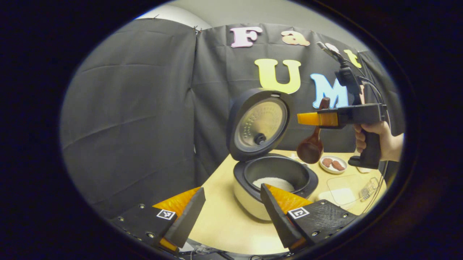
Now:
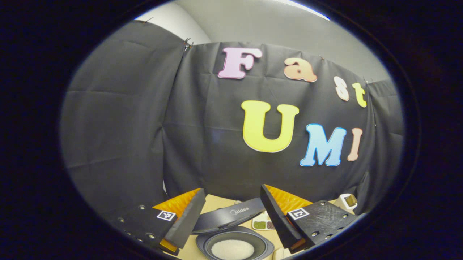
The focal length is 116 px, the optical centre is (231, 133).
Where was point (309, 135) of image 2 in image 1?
[314, 82]
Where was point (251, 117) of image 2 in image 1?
[264, 69]
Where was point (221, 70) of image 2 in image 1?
[233, 43]
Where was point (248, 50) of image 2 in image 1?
[250, 28]
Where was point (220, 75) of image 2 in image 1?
[232, 45]
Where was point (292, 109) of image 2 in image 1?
[294, 63]
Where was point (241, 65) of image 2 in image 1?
[248, 37]
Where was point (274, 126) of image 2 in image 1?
[283, 74]
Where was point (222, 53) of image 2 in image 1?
[230, 32]
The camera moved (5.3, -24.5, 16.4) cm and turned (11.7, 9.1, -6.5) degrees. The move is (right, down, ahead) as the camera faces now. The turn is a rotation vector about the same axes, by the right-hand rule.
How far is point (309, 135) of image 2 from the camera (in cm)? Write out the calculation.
Match in image 1: (314, 82)
Lens distortion: too large to triangulate
Depth by eye ≈ 62.4 cm
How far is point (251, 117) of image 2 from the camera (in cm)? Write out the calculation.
Match in image 1: (264, 69)
Lens distortion: too large to triangulate
Depth by eye ≈ 68.3 cm
